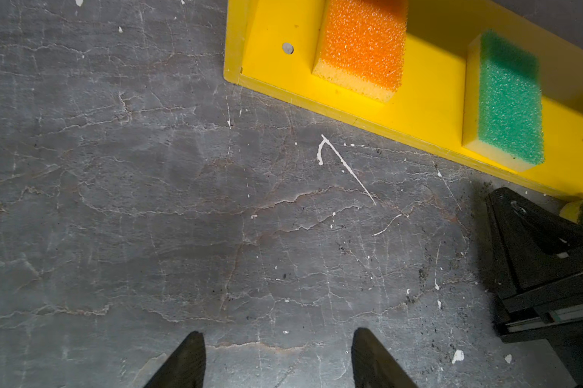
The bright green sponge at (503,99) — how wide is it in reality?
7 cm.
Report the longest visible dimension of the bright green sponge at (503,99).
12 cm.
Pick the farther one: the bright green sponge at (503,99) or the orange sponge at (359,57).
The bright green sponge.
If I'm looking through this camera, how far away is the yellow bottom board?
23 cm.
